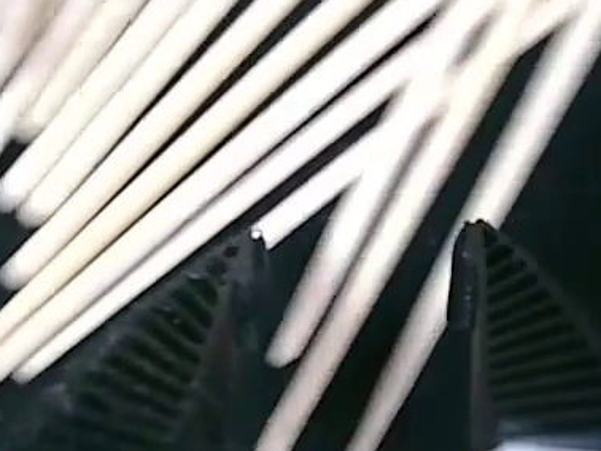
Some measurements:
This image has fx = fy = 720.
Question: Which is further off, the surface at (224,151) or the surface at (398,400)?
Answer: the surface at (398,400)

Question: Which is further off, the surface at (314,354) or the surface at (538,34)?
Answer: the surface at (314,354)

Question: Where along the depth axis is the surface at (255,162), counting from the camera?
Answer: 14.3 centimeters

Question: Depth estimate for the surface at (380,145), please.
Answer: 14.2 centimeters

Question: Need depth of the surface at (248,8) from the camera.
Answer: 13.0 centimeters

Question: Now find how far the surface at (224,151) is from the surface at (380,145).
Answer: 3.1 centimeters

